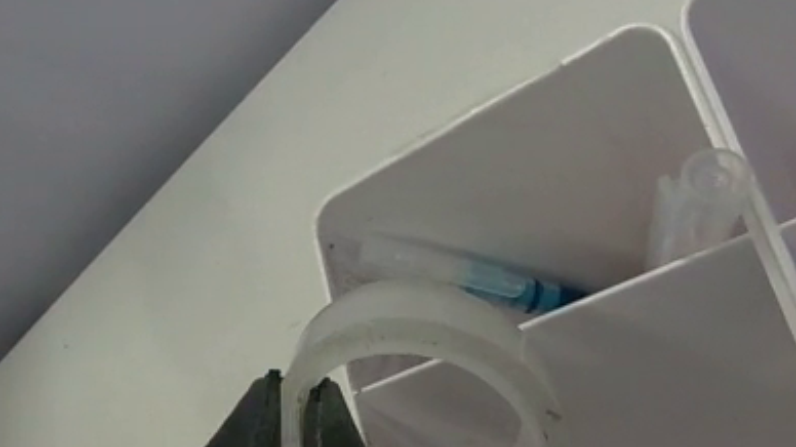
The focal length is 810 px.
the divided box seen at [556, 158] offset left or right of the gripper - Right 5.9cm.
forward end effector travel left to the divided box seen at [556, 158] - 6.3cm.
